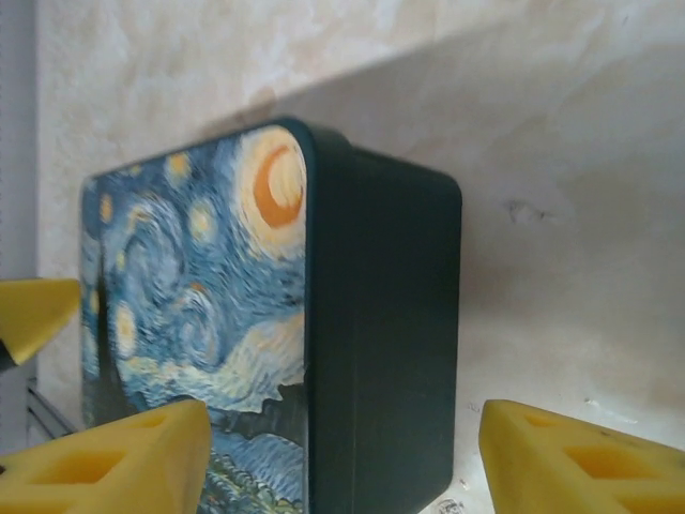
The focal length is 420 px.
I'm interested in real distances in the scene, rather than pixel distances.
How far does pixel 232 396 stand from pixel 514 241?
101 millimetres

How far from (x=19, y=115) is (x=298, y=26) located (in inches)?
23.95

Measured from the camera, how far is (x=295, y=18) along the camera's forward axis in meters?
0.212

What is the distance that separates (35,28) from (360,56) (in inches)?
26.93

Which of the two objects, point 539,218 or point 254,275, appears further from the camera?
point 539,218

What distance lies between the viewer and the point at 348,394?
107 millimetres

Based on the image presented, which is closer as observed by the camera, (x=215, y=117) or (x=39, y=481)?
(x=39, y=481)

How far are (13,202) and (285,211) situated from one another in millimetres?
693

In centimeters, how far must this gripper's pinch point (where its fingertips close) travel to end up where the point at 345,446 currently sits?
1.8

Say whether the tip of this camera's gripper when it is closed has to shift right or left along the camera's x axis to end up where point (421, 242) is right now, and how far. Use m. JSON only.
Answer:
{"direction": "right", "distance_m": 0.024}

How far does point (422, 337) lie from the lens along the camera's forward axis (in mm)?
133

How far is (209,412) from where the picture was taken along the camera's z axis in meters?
0.128

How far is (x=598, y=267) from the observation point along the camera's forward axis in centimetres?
12.3

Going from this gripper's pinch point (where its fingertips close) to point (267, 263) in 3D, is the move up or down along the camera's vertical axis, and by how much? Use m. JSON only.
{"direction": "up", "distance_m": 0.035}

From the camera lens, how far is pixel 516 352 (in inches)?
5.47

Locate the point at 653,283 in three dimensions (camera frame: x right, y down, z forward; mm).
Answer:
(85, 6, 114)

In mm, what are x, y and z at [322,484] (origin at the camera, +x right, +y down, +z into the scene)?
(-5, 54, 101)

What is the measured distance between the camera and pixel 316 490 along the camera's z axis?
10.0 centimetres

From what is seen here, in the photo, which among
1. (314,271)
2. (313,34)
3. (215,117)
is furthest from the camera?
(215,117)

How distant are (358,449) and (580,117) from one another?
0.116 metres

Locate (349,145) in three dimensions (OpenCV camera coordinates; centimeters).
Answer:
(0.2, -3.0, 10.7)

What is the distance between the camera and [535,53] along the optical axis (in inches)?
5.27

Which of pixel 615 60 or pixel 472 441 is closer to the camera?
pixel 615 60

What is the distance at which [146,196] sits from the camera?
0.156m

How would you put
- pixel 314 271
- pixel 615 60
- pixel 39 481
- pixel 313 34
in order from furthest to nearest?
1. pixel 313 34
2. pixel 615 60
3. pixel 314 271
4. pixel 39 481

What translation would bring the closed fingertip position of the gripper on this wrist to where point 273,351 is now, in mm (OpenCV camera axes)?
(-18, -13, 13)

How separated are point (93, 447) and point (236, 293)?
5.3 cm
